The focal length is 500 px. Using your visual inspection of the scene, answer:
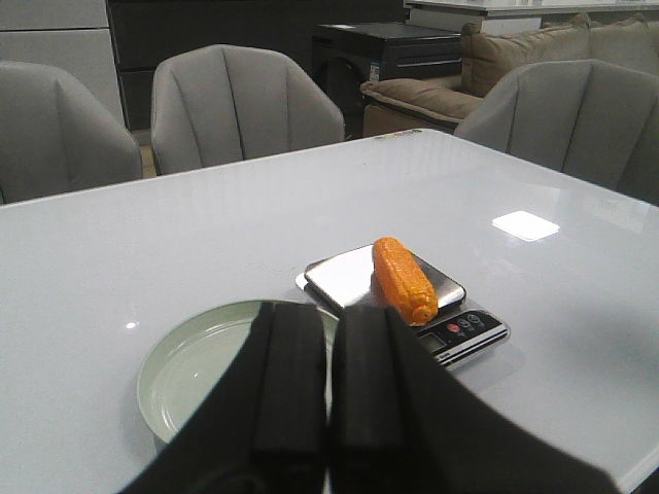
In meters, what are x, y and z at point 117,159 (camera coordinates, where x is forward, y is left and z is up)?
(1.041, 0.435, 0.134)

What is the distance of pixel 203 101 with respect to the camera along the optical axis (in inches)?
47.60

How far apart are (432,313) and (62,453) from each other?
1.069 feet

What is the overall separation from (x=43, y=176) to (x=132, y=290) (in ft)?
1.96

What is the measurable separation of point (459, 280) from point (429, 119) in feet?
4.08

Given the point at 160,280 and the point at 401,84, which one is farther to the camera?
the point at 401,84

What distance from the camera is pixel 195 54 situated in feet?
4.04

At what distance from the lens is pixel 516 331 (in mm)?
540

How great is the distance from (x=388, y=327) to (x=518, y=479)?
47 millimetres

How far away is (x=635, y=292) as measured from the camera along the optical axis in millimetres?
609

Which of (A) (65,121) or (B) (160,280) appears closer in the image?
(B) (160,280)

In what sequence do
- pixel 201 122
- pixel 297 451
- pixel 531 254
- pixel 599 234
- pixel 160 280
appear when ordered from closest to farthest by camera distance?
1. pixel 297 451
2. pixel 160 280
3. pixel 531 254
4. pixel 599 234
5. pixel 201 122

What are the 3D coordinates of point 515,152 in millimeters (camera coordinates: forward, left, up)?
(1201, -438, 169)

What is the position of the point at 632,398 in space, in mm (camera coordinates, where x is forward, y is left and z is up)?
(460, -273, -158)

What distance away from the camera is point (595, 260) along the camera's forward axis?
26.49 inches

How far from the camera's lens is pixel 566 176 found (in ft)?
3.10

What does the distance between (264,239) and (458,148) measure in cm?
55.2

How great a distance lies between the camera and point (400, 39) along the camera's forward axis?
2.06 meters

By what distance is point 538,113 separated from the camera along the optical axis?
3.844ft

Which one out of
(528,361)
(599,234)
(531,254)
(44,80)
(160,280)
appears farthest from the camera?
(44,80)

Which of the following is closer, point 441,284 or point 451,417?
point 451,417

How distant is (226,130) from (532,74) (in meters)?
0.73

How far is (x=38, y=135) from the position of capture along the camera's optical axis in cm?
102.2
